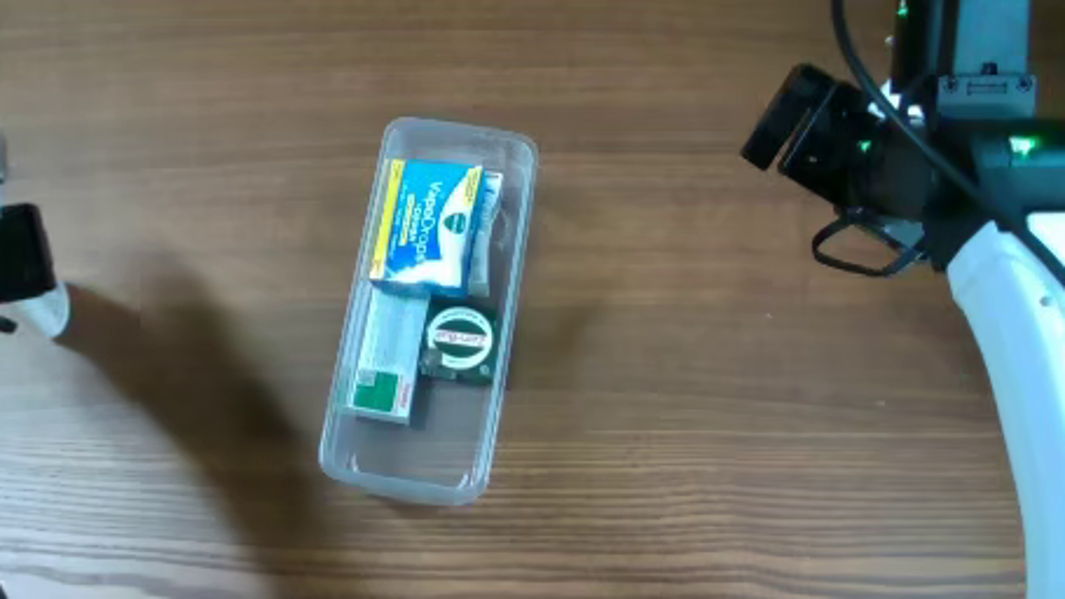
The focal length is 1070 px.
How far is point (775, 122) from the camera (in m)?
0.67
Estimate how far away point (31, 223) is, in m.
0.76
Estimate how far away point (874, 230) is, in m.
0.68
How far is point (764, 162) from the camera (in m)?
0.69
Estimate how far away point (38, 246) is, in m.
0.76
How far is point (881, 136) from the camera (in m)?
0.61
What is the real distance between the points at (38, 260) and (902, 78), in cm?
57.2
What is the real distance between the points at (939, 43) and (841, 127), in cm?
11.3
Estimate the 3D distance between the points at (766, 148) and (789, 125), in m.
0.02
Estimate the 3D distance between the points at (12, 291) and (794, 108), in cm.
54.7
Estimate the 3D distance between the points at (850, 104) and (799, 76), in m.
0.04
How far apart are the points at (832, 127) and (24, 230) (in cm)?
54.9
